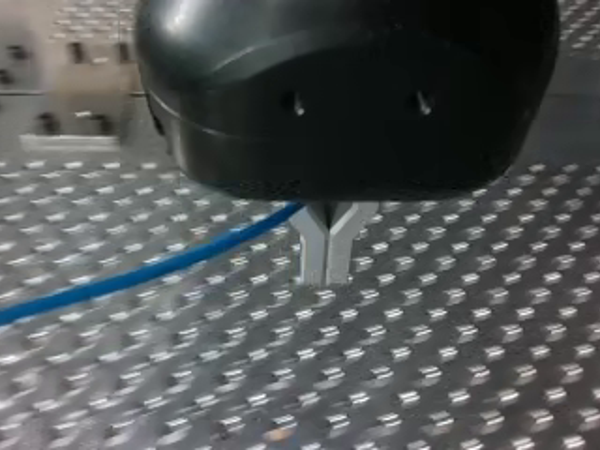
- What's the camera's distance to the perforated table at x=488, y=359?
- 241 mm.
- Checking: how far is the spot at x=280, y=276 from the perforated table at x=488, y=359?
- 97 mm.
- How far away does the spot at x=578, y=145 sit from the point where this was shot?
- 350 mm.
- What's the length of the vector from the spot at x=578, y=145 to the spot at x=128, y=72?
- 283 mm.
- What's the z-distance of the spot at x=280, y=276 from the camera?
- 264 mm.
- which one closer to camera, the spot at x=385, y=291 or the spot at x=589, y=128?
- The spot at x=385, y=291.
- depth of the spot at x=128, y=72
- 370 mm.
